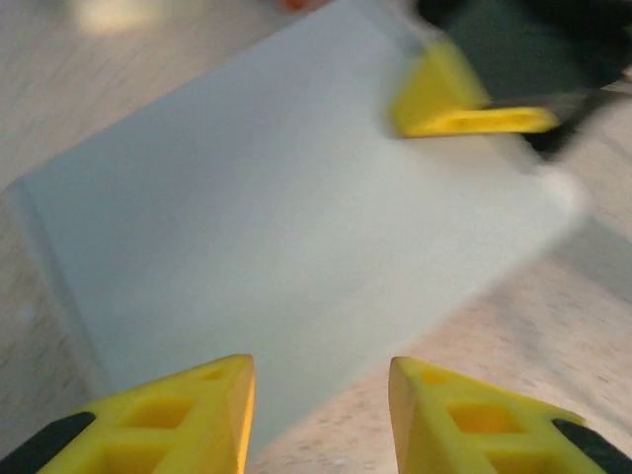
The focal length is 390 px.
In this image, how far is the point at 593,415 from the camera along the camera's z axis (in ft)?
0.798

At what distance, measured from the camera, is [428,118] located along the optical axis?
0.519 ft

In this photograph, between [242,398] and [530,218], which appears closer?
[242,398]

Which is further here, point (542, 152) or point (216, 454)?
point (542, 152)

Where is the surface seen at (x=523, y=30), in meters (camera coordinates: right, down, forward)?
(0.082, -0.082, 0.150)

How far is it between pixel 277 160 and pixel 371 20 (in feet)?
0.291

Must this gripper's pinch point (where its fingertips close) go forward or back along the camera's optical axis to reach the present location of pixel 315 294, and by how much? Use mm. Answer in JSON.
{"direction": "forward", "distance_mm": 58}

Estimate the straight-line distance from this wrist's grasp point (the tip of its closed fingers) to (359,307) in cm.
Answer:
6.0

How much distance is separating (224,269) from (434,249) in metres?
0.085

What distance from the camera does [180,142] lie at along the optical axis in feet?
0.563

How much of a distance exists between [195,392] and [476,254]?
123mm

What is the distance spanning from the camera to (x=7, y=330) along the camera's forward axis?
0.187 m

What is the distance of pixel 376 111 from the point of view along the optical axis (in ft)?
0.568

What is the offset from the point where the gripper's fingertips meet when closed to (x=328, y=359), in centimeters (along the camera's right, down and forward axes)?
(0.3, 1.3, 5.2)

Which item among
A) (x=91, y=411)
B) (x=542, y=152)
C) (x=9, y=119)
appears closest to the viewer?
(x=91, y=411)

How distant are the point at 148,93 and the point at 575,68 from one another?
0.263m

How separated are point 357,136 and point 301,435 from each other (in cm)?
15.1

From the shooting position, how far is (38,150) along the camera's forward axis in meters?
0.237

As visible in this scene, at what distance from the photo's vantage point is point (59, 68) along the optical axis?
27.1 centimetres

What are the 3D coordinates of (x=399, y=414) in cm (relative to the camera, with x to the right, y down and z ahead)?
(1.8, 3.8, 8.3)

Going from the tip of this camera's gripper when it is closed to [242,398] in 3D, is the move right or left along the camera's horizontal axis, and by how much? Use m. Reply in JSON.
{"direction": "left", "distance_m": 0.017}

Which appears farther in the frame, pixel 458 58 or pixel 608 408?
pixel 608 408

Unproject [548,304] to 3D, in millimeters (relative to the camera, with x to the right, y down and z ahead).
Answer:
(169, 50, 277)

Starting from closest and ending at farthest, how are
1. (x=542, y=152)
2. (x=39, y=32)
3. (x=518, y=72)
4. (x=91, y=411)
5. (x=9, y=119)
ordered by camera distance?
(x=91, y=411)
(x=518, y=72)
(x=542, y=152)
(x=9, y=119)
(x=39, y=32)

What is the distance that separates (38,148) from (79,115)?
36 mm

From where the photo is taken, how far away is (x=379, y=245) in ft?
0.517

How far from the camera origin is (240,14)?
1.157 ft
